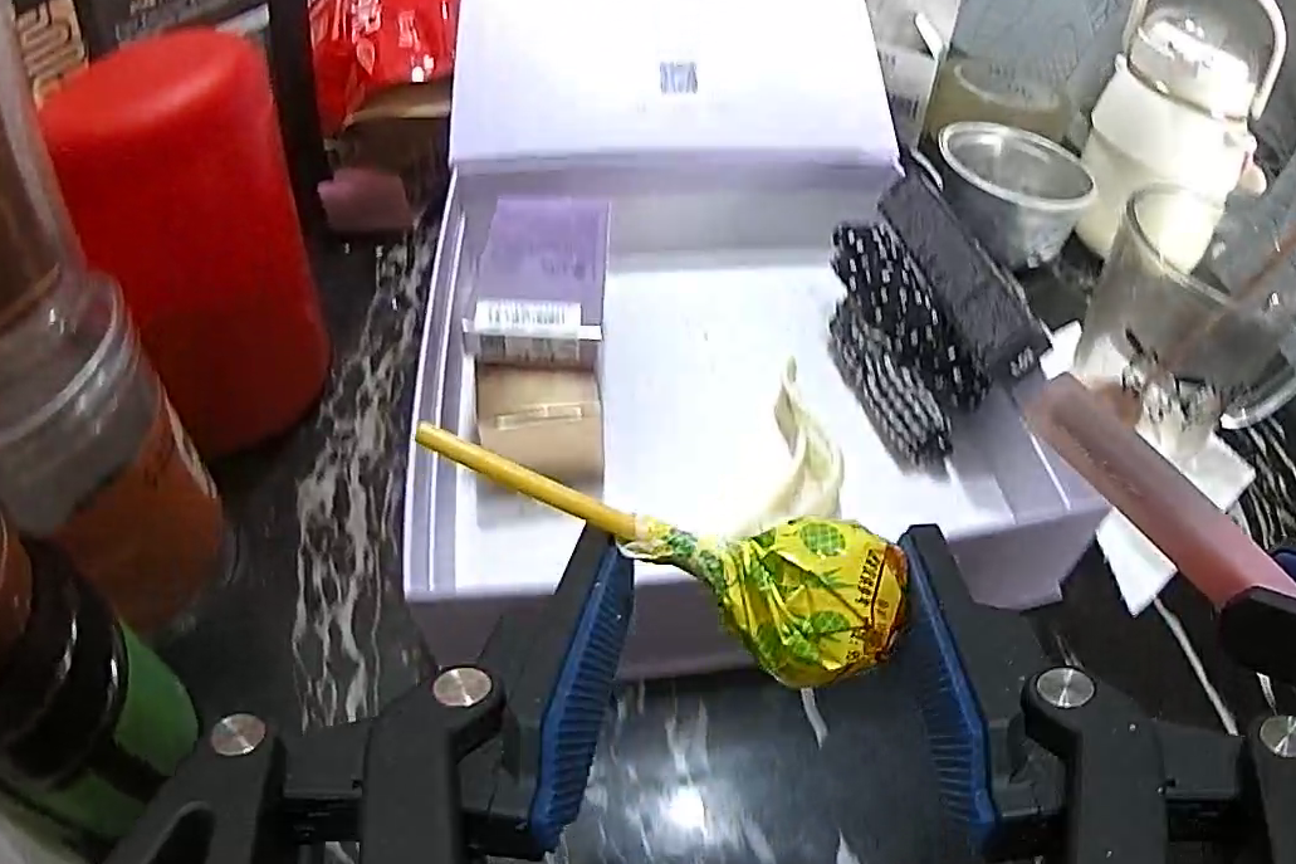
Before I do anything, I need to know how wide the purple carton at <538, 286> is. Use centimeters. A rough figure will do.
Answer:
5 centimeters
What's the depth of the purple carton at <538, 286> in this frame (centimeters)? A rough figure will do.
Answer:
27 centimeters
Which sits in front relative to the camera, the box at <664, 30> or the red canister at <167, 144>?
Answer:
the red canister
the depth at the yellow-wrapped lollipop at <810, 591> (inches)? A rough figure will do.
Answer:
4 inches
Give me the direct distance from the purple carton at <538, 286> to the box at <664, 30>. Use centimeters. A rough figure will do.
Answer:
17 centimeters
